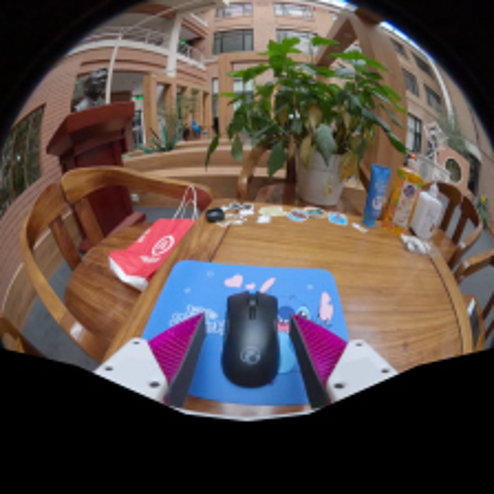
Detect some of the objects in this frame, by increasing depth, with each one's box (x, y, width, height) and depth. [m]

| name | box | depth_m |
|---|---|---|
| black computer mouse | [221, 291, 59, 97] | 0.162 |
| blue mouse pad | [143, 260, 205, 146] | 0.271 |
| blue tube | [364, 163, 26, 64] | 0.347 |
| orange bottle | [382, 165, 41, 69] | 0.352 |
| small black object | [205, 207, 20, 16] | 0.417 |
| wooden chair | [62, 165, 150, 179] | 0.422 |
| sticker | [329, 212, 19, 13] | 0.446 |
| sticker | [287, 210, 22, 13] | 0.458 |
| sticker | [304, 207, 22, 11] | 0.472 |
| sticker | [260, 205, 27, 11] | 0.476 |
| red paper bag | [108, 218, 86, 73] | 0.487 |

